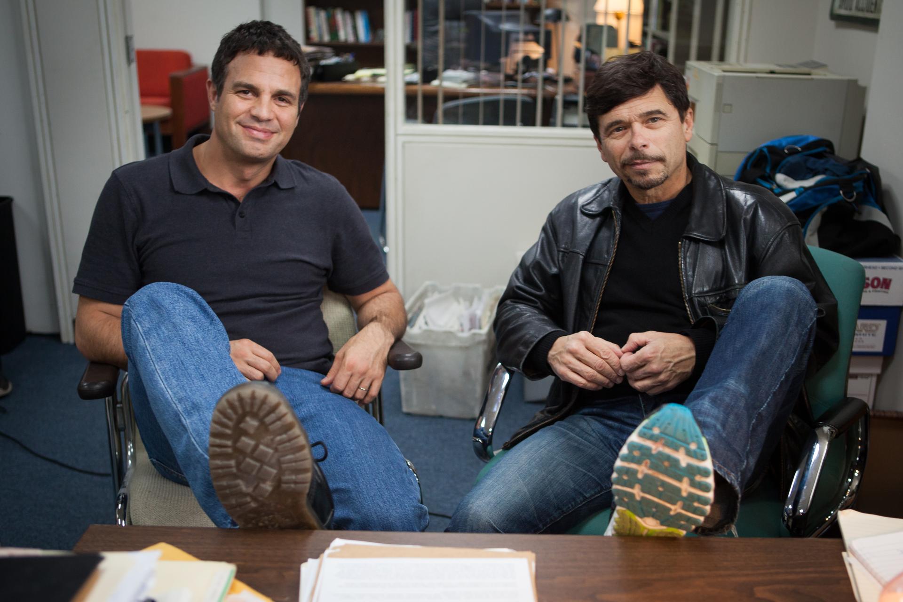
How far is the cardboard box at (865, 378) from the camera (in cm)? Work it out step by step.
Opposite edges: (879, 355), (869, 408)
Actual span ≈ 15.7 cm
Apparent span = √((879 - 869)² + (408 - 355)²) = 54 px
Focal length ≈ 810 px
Depth = focal length · actual span / apparent span = 810 · 15.7 / 54 = 235.5 cm
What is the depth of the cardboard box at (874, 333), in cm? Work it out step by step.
Opposite edges: (877, 306), (877, 355)
Actual span ≈ 14.1 cm
Apparent span = 355 - 306 = 49 px
Depth = focal length · actual span / apparent span = 810 · 14.1 / 49 = 233.1 cm
